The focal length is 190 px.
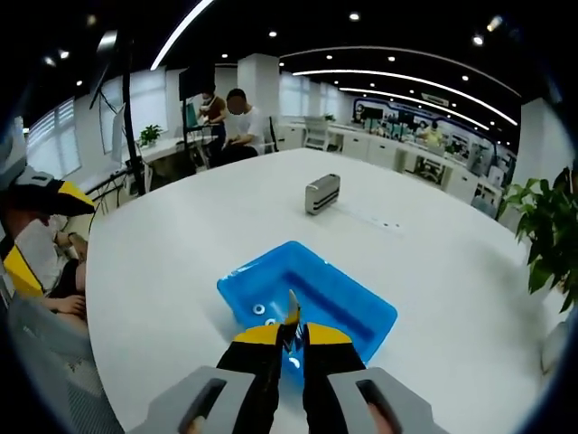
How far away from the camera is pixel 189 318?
7.94 inches

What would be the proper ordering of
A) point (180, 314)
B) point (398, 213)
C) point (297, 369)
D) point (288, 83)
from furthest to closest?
point (288, 83), point (398, 213), point (180, 314), point (297, 369)

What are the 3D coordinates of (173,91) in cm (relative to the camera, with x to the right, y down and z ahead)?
(-248.4, -292.8, 265.1)

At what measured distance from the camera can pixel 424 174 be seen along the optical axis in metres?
3.370

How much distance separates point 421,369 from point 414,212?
1.422 feet

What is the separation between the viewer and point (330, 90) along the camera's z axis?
4761 mm

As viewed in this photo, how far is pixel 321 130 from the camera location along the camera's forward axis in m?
2.348

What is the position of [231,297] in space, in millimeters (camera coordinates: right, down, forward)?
(-61, 68, 181)

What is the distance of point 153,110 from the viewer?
2580 mm

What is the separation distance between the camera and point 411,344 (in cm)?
17.6

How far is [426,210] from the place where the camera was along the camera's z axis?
485mm

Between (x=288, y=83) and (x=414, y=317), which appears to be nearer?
(x=414, y=317)

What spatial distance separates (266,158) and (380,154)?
1.815 m

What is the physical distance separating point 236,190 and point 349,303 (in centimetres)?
44.0

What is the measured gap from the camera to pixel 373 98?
4.577 meters

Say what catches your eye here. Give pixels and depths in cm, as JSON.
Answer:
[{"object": "container", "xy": [348, 312], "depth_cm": 21.2}]

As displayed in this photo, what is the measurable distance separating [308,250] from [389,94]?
19.637 ft

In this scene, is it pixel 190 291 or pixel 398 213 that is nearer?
pixel 190 291
